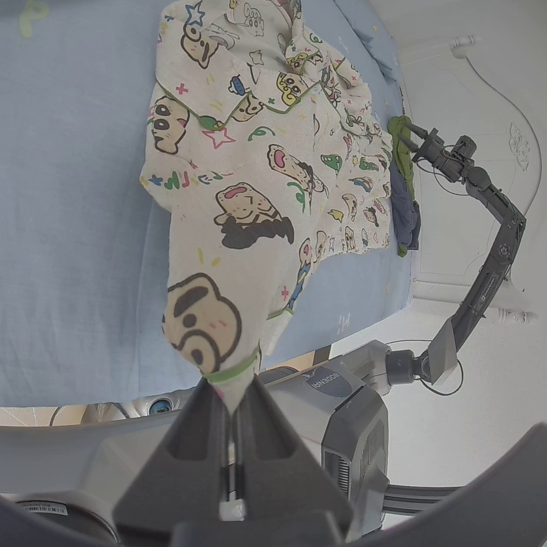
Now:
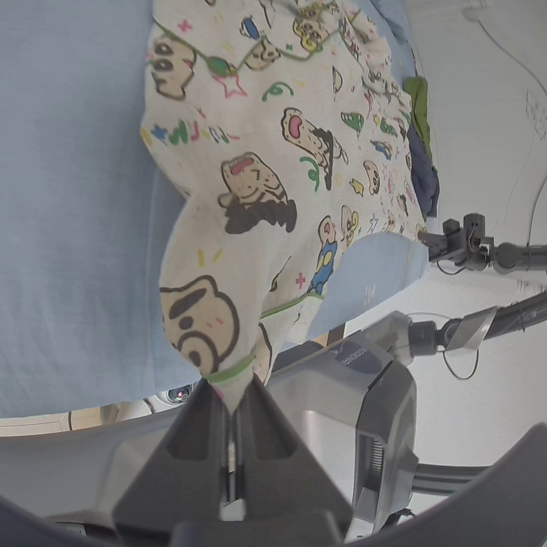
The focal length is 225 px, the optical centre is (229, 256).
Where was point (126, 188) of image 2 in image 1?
[126, 225]
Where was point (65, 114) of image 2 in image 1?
[81, 161]
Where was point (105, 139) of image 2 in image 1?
[112, 185]
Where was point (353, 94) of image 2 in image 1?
[332, 137]
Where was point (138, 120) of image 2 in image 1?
[138, 169]
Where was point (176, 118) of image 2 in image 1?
[170, 170]
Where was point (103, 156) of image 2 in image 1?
[110, 198]
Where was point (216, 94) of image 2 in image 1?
[205, 147]
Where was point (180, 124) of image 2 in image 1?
[173, 175]
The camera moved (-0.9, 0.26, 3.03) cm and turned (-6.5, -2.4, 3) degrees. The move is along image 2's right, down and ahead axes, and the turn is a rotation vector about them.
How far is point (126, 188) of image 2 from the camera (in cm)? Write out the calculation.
In image 1: (126, 225)
Lens distortion: too large to triangulate
Depth ≈ 10.7 cm
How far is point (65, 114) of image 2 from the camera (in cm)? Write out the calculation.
In image 1: (81, 161)
Lens distortion: too large to triangulate
Depth ≈ 8.3 cm
